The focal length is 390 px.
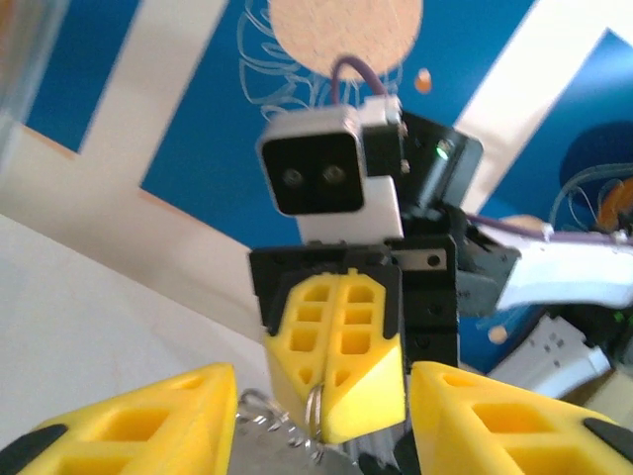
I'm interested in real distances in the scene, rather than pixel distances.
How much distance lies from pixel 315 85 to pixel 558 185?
464 millimetres

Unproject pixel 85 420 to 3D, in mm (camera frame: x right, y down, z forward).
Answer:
(-40, 31, 66)

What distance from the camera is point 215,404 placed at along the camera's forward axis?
0.257ft

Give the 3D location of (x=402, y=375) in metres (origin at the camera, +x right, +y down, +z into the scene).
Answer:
(0.030, 0.049, 0.137)

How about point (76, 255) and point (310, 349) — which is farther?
point (76, 255)

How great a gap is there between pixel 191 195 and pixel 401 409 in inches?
24.25

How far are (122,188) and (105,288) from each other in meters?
0.183

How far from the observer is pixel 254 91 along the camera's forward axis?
637mm

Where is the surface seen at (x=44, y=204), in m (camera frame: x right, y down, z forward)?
(-0.485, -0.058, 0.684)

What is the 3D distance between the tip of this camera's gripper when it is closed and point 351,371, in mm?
38

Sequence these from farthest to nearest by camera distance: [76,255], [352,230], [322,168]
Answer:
[76,255] > [352,230] > [322,168]

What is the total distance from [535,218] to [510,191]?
7.2 centimetres

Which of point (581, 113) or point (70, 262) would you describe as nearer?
point (70, 262)

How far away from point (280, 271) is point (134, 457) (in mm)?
140

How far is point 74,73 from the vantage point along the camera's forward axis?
2.050 ft

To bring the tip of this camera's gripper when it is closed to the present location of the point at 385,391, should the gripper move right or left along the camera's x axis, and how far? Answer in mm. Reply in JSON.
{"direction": "right", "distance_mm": 22}

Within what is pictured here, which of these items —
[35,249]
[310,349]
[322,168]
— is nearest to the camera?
[310,349]

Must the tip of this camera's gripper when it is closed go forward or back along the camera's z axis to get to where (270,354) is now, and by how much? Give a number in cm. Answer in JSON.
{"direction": "forward", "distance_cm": 5.1}

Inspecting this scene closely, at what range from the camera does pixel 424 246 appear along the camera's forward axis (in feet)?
0.626

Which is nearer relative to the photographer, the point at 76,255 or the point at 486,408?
the point at 486,408

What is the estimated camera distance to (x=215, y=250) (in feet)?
2.340

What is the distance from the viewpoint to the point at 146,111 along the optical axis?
643 millimetres

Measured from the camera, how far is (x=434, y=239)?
19.0 centimetres

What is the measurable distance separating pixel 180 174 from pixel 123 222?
140mm

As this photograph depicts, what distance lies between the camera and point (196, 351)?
585mm

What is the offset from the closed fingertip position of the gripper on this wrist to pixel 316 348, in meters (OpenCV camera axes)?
(-0.002, 0.005, 0.047)

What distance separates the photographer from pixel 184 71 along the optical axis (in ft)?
2.056
